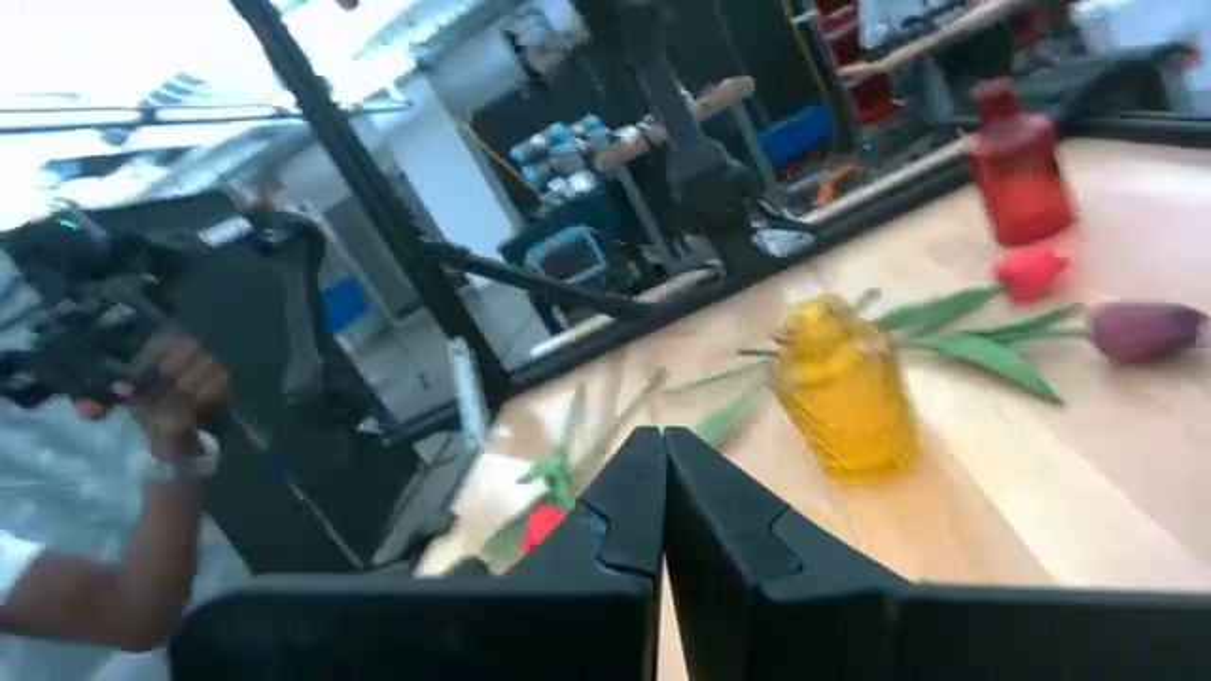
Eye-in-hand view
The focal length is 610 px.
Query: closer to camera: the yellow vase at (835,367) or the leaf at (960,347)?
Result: the yellow vase
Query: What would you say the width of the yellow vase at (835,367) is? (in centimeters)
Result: 6.5 centimeters
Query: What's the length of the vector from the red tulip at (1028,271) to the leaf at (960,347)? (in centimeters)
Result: 7.7 centimeters
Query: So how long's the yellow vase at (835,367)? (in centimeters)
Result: 10.5 centimeters
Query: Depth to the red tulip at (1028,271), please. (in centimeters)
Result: 41.4 centimeters
